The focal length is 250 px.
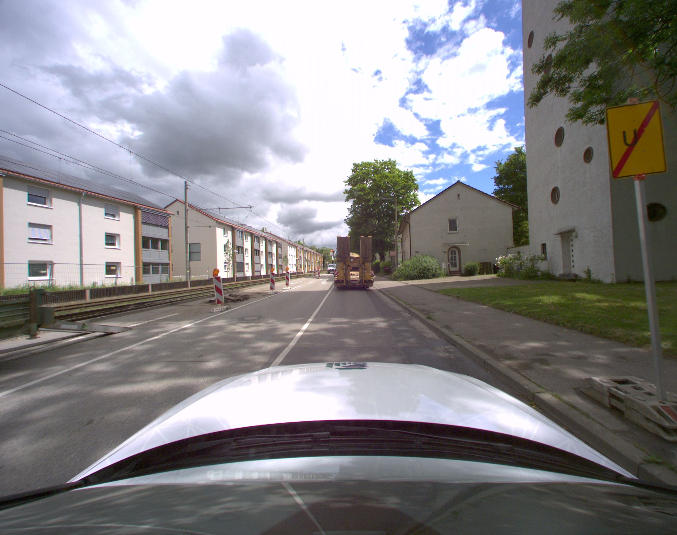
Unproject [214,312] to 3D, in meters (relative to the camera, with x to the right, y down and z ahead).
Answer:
(-4.60, 1.64, 9.04)

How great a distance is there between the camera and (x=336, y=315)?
803 centimetres

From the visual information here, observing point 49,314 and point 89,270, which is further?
point 89,270

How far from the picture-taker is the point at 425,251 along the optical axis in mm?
24191

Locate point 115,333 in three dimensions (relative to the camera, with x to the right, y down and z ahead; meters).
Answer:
(-5.62, 1.63, 6.24)

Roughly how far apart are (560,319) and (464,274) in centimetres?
1822

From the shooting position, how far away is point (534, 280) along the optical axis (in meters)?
14.8

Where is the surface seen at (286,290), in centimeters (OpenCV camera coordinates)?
(-387, 165, 1726)

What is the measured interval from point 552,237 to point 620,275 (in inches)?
227

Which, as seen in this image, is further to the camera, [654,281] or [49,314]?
[654,281]

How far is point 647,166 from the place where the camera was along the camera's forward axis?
221 centimetres

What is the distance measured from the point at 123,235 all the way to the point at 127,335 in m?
23.9

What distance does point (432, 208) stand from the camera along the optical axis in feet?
79.2

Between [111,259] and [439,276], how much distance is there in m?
29.4

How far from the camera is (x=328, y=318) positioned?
769cm

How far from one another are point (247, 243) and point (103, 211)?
23.9 meters

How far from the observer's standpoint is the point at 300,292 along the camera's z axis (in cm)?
1587

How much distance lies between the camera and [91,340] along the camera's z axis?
566 centimetres

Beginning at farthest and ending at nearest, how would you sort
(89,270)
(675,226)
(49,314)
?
(89,270) → (675,226) → (49,314)

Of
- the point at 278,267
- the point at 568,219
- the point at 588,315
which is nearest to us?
the point at 588,315

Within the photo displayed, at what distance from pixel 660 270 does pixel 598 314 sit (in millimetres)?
8193

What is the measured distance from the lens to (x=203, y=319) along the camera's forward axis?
7.78 m

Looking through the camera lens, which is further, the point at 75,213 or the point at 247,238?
the point at 247,238
